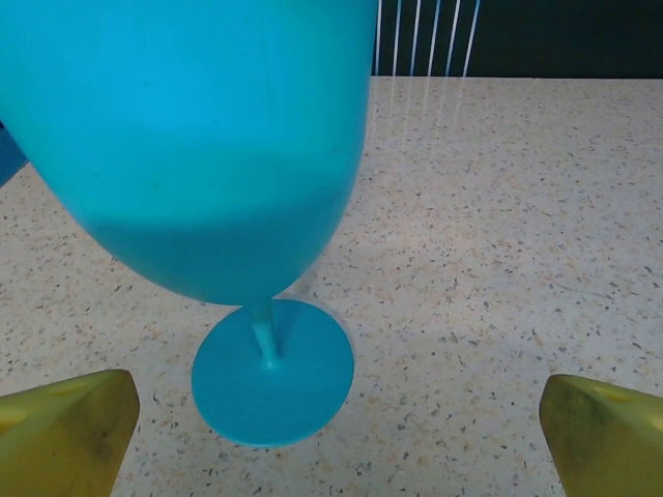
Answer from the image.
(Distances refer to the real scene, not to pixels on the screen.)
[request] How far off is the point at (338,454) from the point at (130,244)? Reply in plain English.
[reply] Around 122 mm.
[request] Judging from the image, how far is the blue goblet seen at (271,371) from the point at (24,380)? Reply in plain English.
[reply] I'd say 117 mm.
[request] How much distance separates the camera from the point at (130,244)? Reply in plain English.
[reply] Somewhere near 82 mm.
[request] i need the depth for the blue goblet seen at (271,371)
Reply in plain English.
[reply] Roughly 183 mm from the viewpoint.
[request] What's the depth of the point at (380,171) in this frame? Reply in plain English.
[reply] Looks like 300 mm.
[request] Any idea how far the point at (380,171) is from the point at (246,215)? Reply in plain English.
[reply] Close to 234 mm.
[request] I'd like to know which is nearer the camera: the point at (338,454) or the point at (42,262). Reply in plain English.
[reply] The point at (338,454) is the nearer one.
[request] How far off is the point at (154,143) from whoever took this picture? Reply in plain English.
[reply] 62 mm, roughly.
